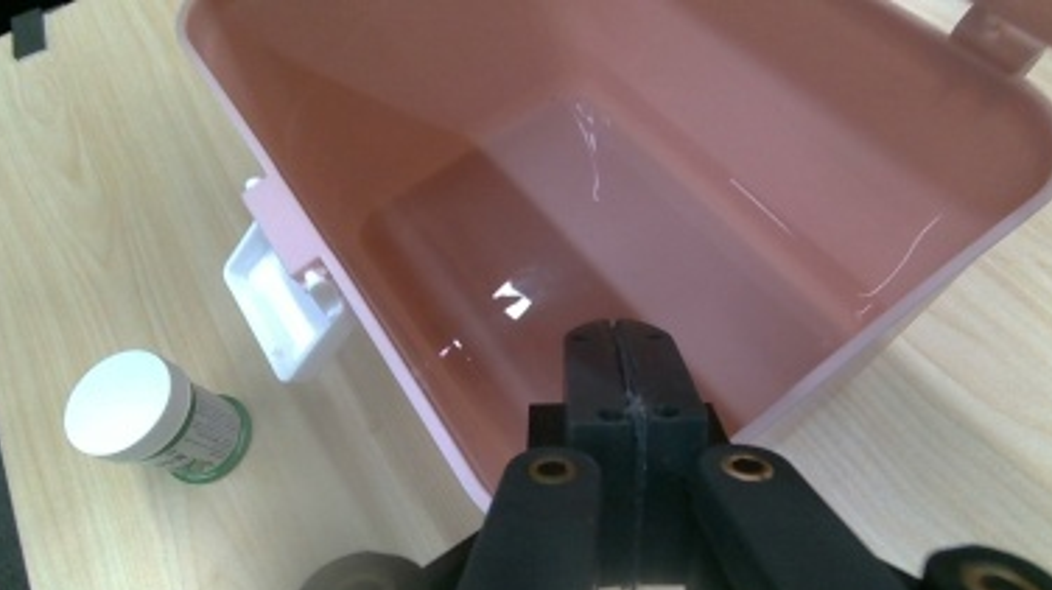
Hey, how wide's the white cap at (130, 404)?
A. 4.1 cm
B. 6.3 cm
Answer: A
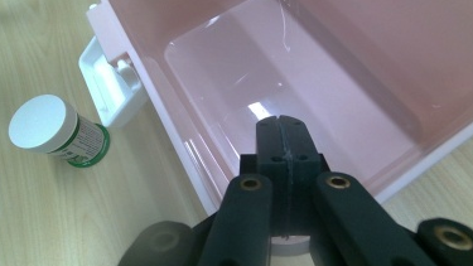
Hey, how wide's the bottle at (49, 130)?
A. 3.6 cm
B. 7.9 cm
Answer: A
